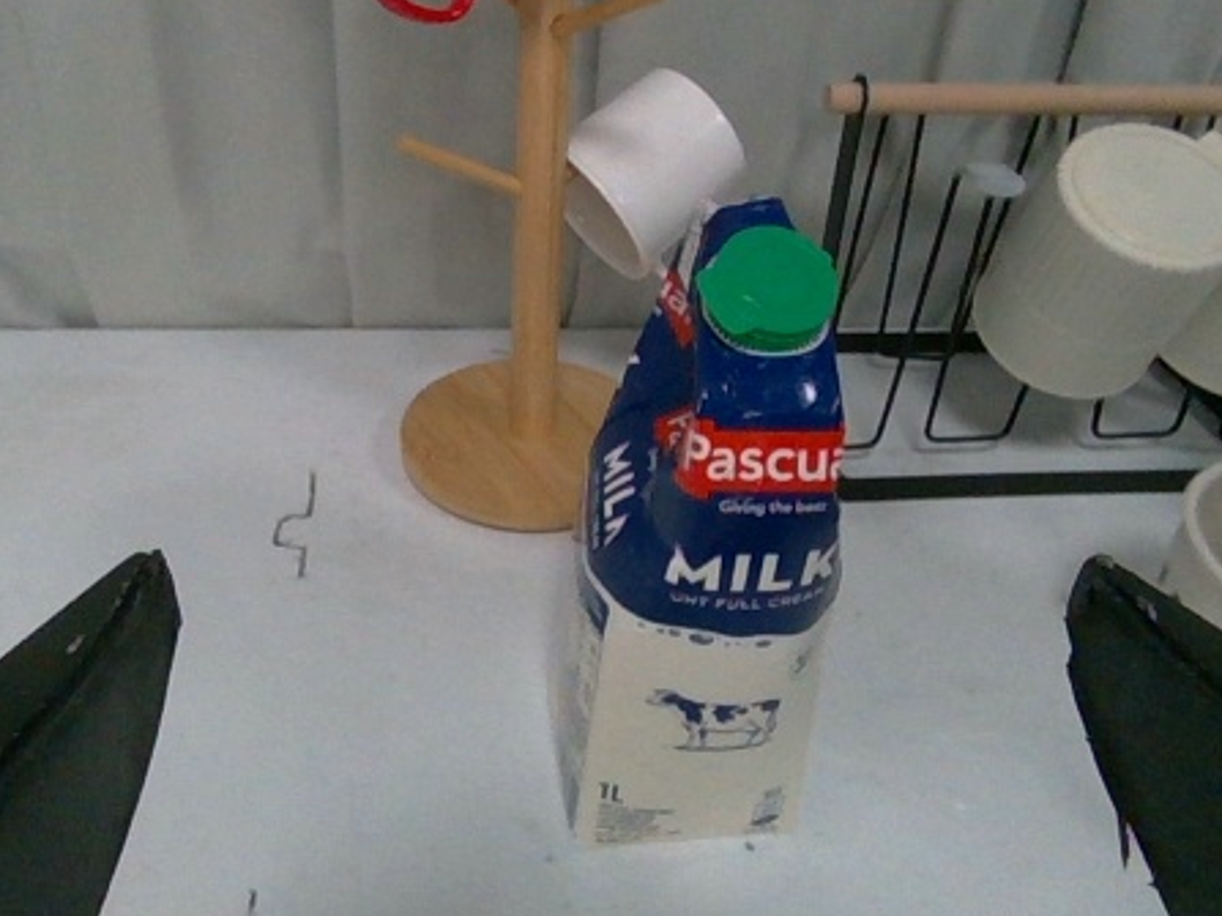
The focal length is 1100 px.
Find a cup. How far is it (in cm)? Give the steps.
Position in the image: (657, 151)
Endpoints: (581, 236), (706, 95)
Apparent size = √((706 − 581)² + (236 − 95)²) = 188 px
Real size ≈ 8.4 cm
Distance from the camera = focal length × real size / apparent size = 1100 × 8.4 / 188 = 49.1 cm
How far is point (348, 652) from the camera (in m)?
0.43
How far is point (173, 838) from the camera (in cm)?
35.7
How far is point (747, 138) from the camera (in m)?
0.55
